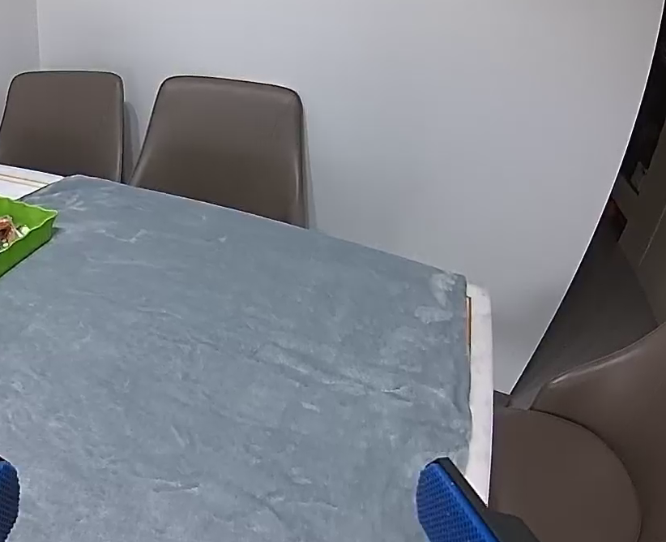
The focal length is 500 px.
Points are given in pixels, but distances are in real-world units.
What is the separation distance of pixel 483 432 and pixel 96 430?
45.6 cm

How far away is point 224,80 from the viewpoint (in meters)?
1.24

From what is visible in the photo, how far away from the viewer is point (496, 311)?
1476mm

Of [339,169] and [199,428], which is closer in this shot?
[199,428]

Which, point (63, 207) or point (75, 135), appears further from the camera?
point (75, 135)

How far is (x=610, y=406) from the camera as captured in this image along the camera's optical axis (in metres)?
0.98

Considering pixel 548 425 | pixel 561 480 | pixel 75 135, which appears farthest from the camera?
pixel 75 135

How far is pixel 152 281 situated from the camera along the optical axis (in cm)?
67.9

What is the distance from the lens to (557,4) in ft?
3.29

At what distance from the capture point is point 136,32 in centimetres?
123.3

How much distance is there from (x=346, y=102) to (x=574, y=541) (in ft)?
3.71

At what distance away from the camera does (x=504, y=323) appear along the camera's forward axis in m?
1.50

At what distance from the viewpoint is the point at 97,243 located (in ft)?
2.40

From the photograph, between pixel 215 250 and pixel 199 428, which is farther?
pixel 215 250

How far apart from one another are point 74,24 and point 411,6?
3.181 feet

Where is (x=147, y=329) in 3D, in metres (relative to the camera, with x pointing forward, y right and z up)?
(0.597, -0.234, -0.073)

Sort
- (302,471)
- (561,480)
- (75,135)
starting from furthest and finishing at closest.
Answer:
1. (75,135)
2. (561,480)
3. (302,471)

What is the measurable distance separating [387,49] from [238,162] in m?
0.49

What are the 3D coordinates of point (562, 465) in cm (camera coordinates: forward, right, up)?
(93.7, 51.6, -38.8)

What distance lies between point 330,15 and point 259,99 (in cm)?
29.1

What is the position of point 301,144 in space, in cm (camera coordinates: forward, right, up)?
(129.7, -7.3, 33.4)

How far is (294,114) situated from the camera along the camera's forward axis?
125.9 cm

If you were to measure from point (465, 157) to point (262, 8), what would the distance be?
2.092 feet
